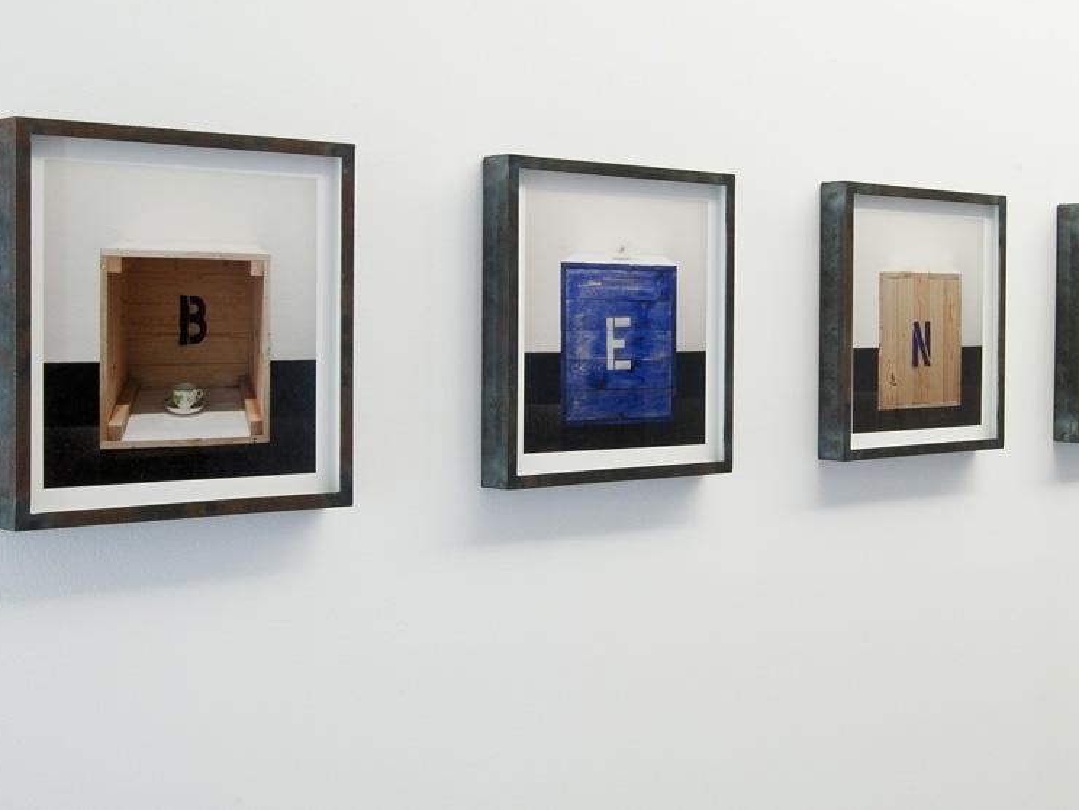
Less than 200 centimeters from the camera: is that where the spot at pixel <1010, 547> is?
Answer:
no
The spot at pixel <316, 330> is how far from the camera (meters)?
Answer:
2.474 meters
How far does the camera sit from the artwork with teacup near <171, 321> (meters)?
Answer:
2.384 meters
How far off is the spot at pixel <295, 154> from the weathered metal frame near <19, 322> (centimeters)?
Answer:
34.8 centimeters
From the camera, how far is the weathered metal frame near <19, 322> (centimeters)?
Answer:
227.7 centimeters
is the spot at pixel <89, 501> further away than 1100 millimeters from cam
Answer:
yes
